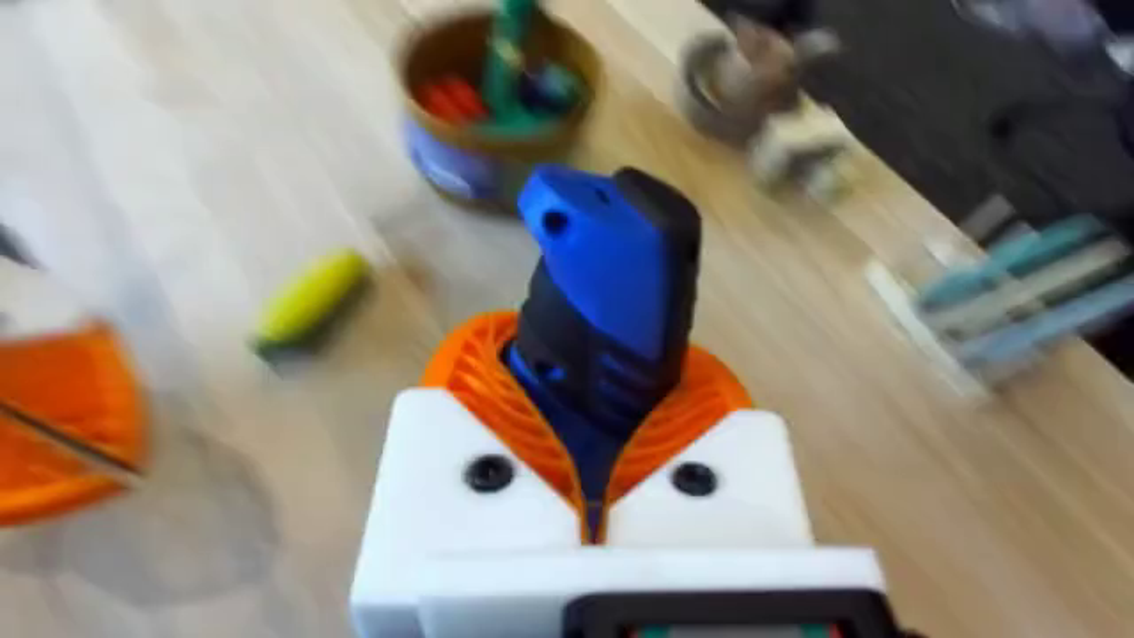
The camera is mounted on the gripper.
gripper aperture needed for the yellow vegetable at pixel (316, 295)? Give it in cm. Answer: 3.3 cm wide.
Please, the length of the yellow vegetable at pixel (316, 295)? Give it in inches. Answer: Looks like 3.3 in.
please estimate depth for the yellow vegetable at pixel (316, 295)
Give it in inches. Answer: About 15.9 in.
